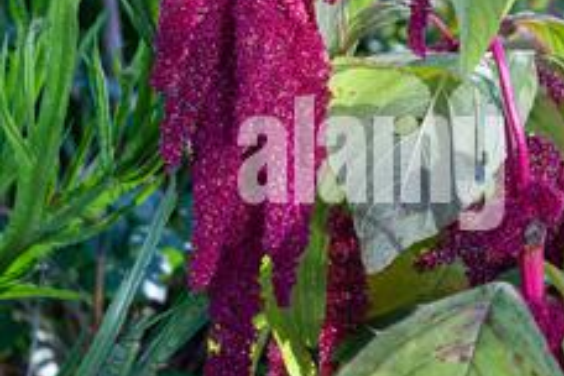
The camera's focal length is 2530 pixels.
- distance camera to the plant stem seen at (520, 184): 107.8 centimetres
- real distance the plant stem seen at (520, 184) to the drooping red flower tassel seen at (273, 45): 13.1 centimetres
